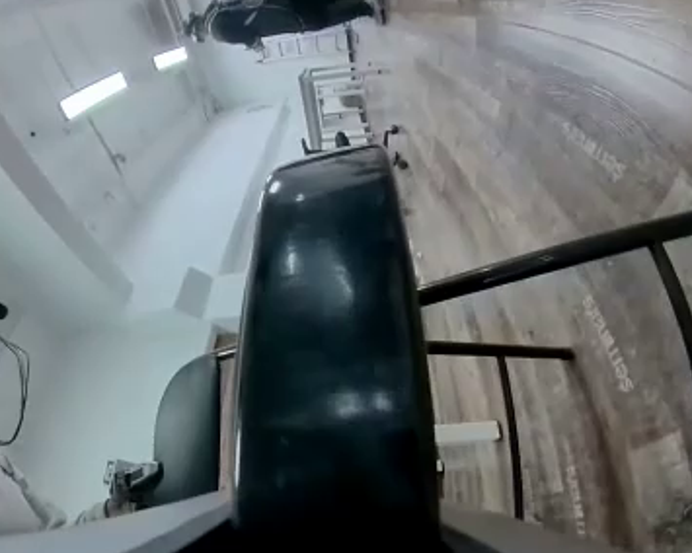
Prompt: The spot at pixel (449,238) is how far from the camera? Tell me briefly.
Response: From where the picture was taken, the spot at pixel (449,238) is about 1.25 m away.

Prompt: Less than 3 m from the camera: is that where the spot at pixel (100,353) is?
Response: yes

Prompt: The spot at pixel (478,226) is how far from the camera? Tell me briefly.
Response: Along the camera's viewing axis, the spot at pixel (478,226) is 0.94 m out.

